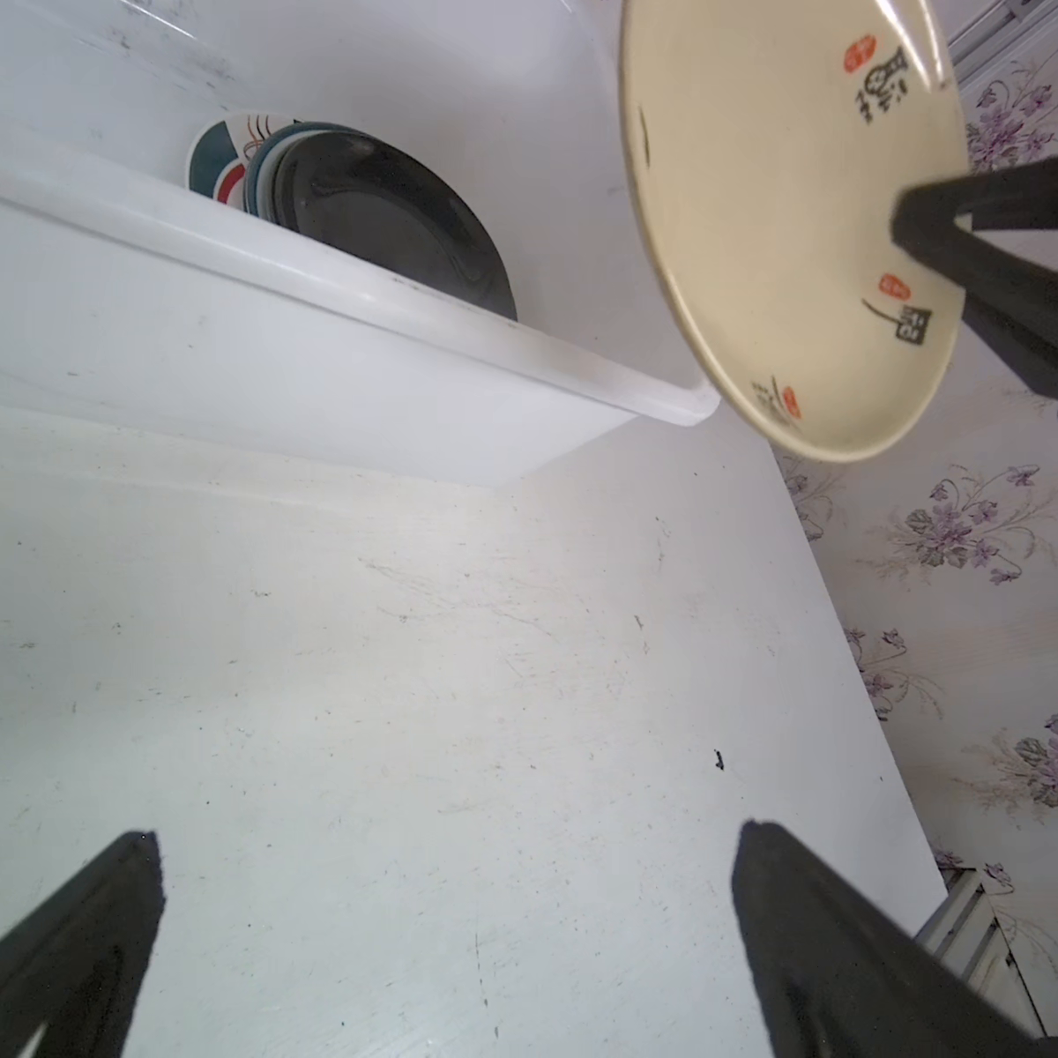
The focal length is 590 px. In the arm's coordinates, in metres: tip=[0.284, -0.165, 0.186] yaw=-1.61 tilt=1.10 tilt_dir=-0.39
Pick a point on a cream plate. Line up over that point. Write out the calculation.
Cream plate: pixel (792, 108)
Spot straight below the gripper: (190, 871)
Error right in the picture ≈ 0.081 m
Error up in the picture ≈ 0.190 m
Picture right, in the arm's axes = (cos(yaw), sin(yaw)) = (cos(-1.61), sin(-1.61)) = (-0.039, -0.999)
Picture up, in the arm's axes = (-sin(yaw), cos(yaw)) = (0.999, -0.039)
Move = error right × picture right + error up × picture up = 0.081 × (-0.039, -0.999) + 0.190 × (0.999, -0.039) = (0.187, -0.088) m
Target = tip + move = (0.284, -0.165) + (0.187, -0.088) = (0.471, -0.253) m
Distance to move = √(0.187² + (-0.088)²) = 0.207 m
Lined up before moving (within 0.02 m)? 0.207 ≥ 0.02, so no
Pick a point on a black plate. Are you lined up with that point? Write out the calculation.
Black plate: pixel (356, 196)
Spot straight below the gripper: (190, 871)
Error right in the picture ≈ 0.011 m
Error up in the picture ≈ 0.325 m
Picture right, in the arm's axes = (cos(yaw), sin(yaw)) = (cos(-1.61), sin(-1.61)) = (-0.039, -0.999)
Picture up, in the arm's axes = (-sin(yaw), cos(yaw)) = (0.999, -0.039)
Move = error right × picture right + error up × picture up = 0.011 × (-0.039, -0.999) + 0.325 × (0.999, -0.039) = (0.324, -0.024) m
Target = tip + move = (0.284, -0.165) + (0.324, -0.024) = (0.608, -0.189) m
Distance to move = √(0.324² + (-0.024)²) = 0.325 m
Lined up (within 0.02 m)? 0.325 ≥ 0.02, so no
